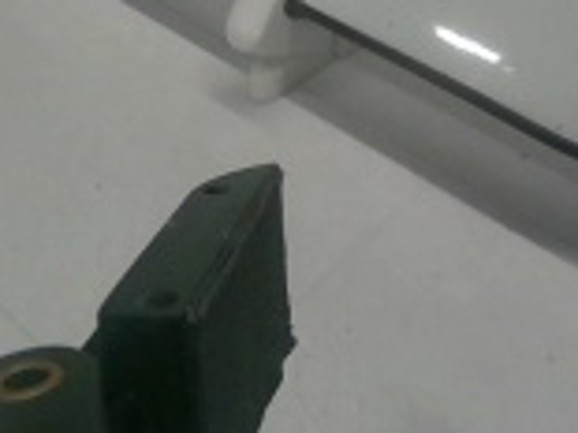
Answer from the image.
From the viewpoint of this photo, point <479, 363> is 16 cm away.
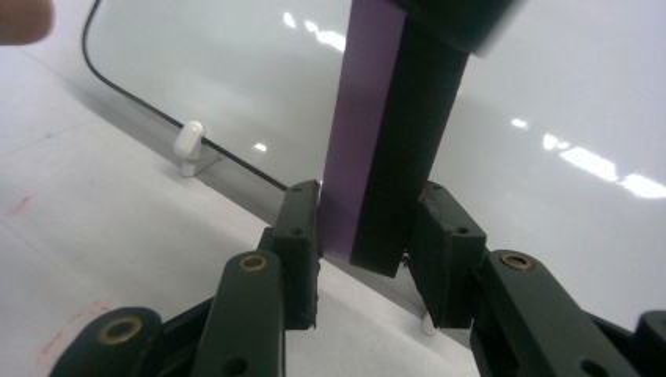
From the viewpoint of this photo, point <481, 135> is 17 cm away.
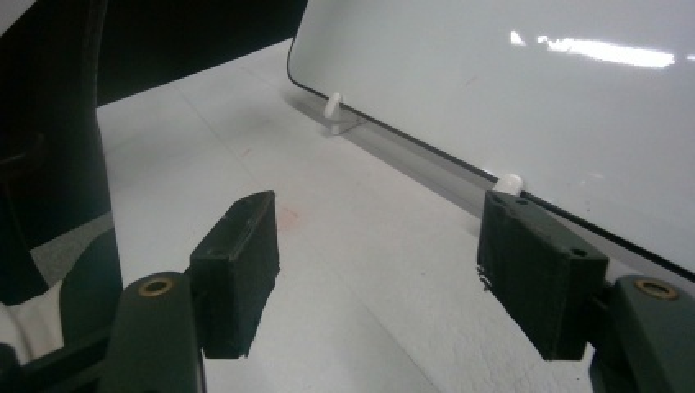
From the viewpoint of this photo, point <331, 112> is 30 cm away.
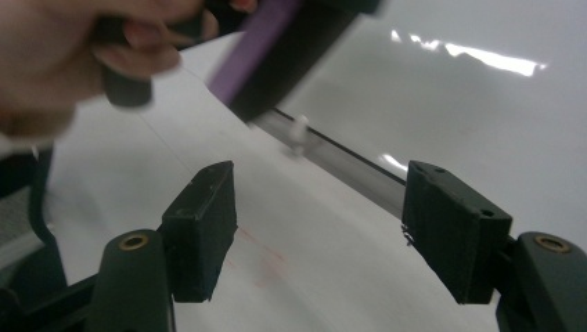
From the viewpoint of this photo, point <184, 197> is 8 cm away.
